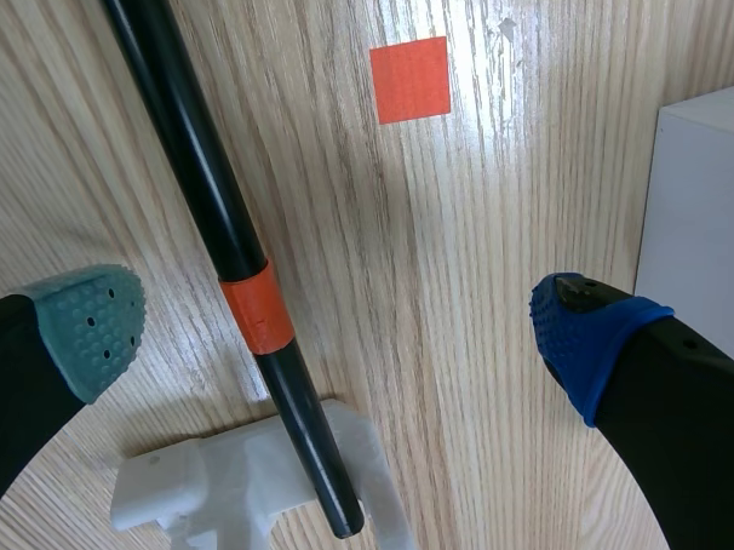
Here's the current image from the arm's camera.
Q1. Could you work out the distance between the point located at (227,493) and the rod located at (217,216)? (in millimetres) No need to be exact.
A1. 94

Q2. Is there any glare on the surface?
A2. Yes, bright light reflects off the wood-grain surface near the top of the photo.

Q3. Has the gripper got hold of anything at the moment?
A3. No, its fingers are spread apart and nothing is gripped between them.

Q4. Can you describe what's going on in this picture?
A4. Two dark gripper fingers, one with a teal rubbery tip and one with a blue one, reach in over a light wood-grain surface. A black rod with an orange band lies at a slant, its lower end over a white plastic-looking piece. There is also an orange-red square on the surface and a plain white box-like object at the right edge.

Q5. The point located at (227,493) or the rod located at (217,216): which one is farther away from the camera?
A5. point located at (227,493)

